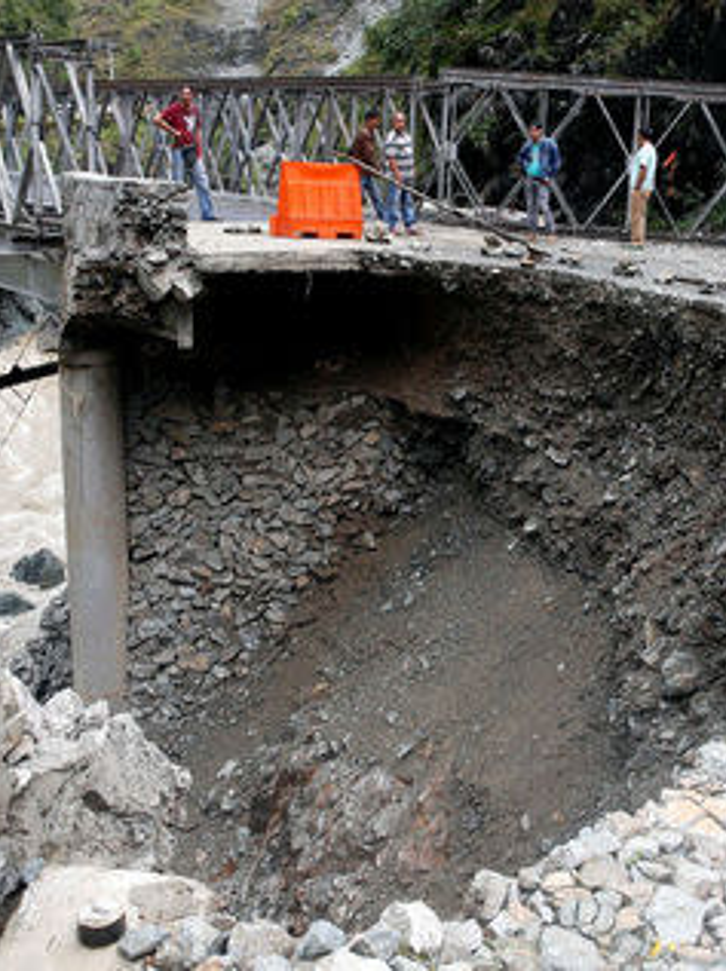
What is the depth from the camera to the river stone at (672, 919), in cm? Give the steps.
Edges: (645, 915), (705, 915)
Physical size parallel to the image plane ≈ 16.9 cm
Size in pixels = 705 - 645 = 60 px
Focal length ≈ 1090 px
Distance from the camera = focal length × physical size / size in pixels = 1090 × 16.9 / 60 = 307.0 cm
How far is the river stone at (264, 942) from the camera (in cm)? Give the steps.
Edges: (225, 945), (293, 945)
Physical size parallel to the image plane ≈ 20.5 cm
Size in pixels = 293 - 225 = 68 px
Distance from the camera = focal length × physical size / size in pixels = 1090 × 20.5 / 68 = 328.6 cm
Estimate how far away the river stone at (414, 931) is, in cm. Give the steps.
Edges: (392, 903), (439, 949)
Physical size parallel to the image plane ≈ 18.9 cm
Size in pixels = √((439 - 392)² + (949 - 903)²) = 66 px
Distance from the camera = focal length × physical size / size in pixels = 1090 × 18.9 / 66 = 312.1 cm
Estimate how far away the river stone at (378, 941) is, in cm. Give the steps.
Edges: (351, 946), (399, 946)
Physical size parallel to the image plane ≈ 13.5 cm
Size in pixels = 399 - 351 = 48 px
Distance from the camera = focal length × physical size / size in pixels = 1090 × 13.5 / 48 = 306.6 cm
